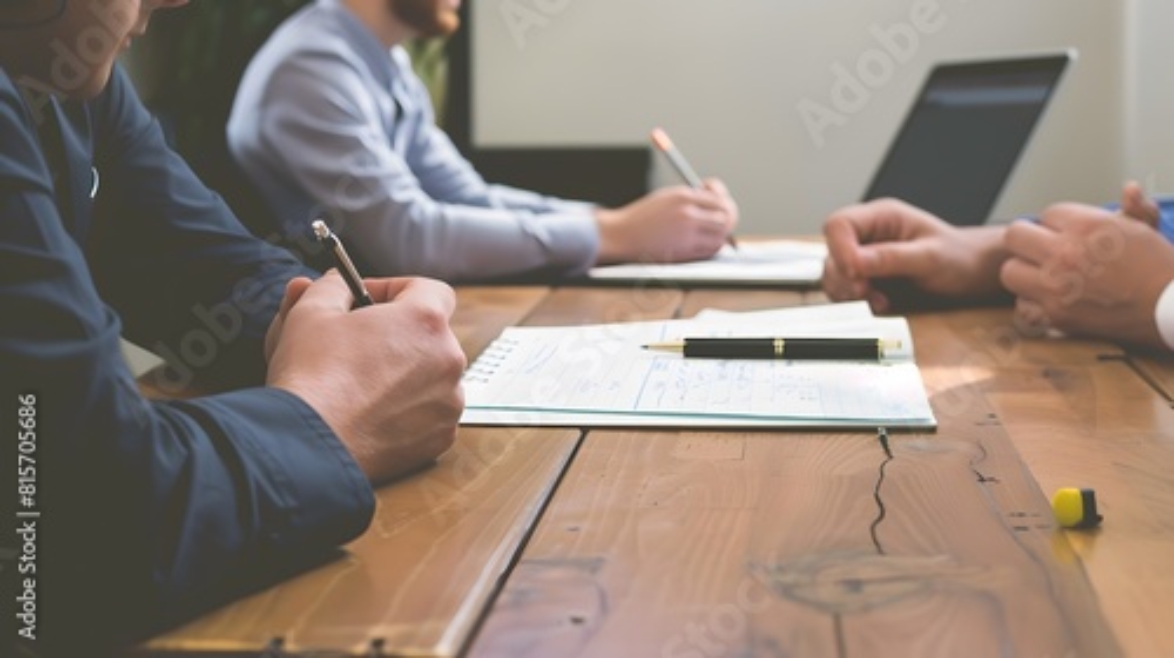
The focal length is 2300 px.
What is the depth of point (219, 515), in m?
1.030
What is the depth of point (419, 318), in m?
1.185
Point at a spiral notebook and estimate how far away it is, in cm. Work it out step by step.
Position in the image: (696, 384)
Edge pixels: (466, 379), (916, 374)
Size in the image = √((916 − 466)² + (379 − 374)²) = 450 px
True size ≈ 26.4 cm
Depth = focal length × true size ÷ size in the image = 2300 × 26.4 ÷ 450 = 134.9 cm
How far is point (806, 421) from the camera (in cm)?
126.6
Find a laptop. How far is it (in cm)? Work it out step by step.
Position in the image: (968, 135)
Edge pixels: (905, 198), (1057, 52)
Size in the image = √((1057 − 905)² + (198 − 52)²) = 211 px
True size ≈ 18.9 cm
Depth = focal length × true size ÷ size in the image = 2300 × 18.9 ÷ 211 = 206.0 cm
